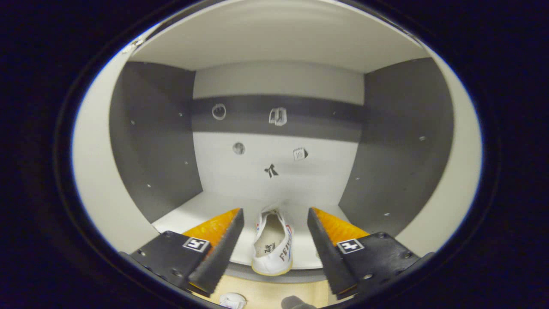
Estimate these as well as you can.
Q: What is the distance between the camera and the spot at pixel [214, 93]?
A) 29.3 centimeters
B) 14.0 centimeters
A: A)
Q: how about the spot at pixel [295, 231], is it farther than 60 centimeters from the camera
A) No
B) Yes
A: A)
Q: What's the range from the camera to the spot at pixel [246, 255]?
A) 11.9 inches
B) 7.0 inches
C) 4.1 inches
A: B)
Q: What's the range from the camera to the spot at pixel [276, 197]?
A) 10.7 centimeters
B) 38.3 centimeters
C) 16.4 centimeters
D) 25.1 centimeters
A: B)
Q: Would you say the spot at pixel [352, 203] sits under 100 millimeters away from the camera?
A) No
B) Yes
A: A)
